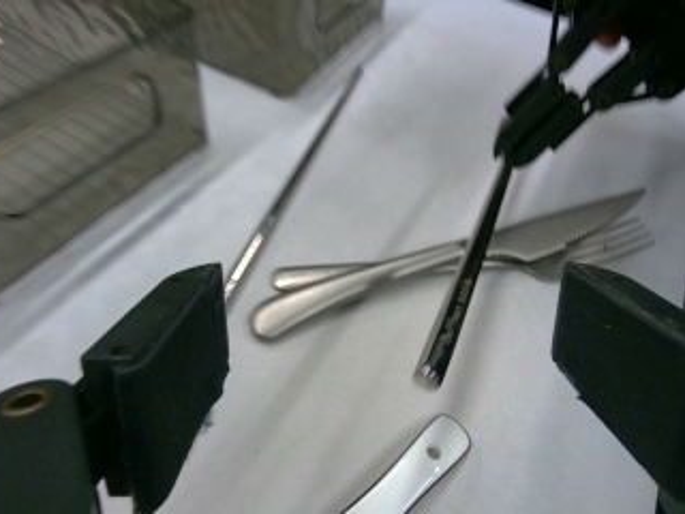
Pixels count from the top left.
The point at (521, 58) — depth in millimetres? Answer: 372
Which of these is closer to the viewer: the point at (82, 31) or the point at (570, 324)? Answer: point at (570, 324)
The point at (290, 315) or the point at (474, 140), farther from camera? Answer: point at (474, 140)
Let me know the depth of the point at (296, 333). Measure in millimetres. Answer: 208
distance from camera to the point at (611, 320) in millimetres? Answer: 81
